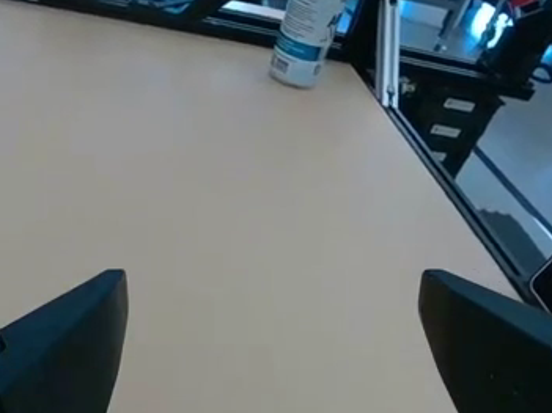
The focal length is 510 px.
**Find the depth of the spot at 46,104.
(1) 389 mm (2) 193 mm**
(1)

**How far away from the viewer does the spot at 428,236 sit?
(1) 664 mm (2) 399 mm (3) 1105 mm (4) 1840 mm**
(2)

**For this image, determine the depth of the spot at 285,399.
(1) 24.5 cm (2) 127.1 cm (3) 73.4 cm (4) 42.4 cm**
(1)

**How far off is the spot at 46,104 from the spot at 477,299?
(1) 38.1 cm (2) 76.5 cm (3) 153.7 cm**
(1)

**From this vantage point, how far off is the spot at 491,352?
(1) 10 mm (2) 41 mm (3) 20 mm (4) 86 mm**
(4)

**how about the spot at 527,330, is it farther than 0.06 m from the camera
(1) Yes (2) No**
(1)

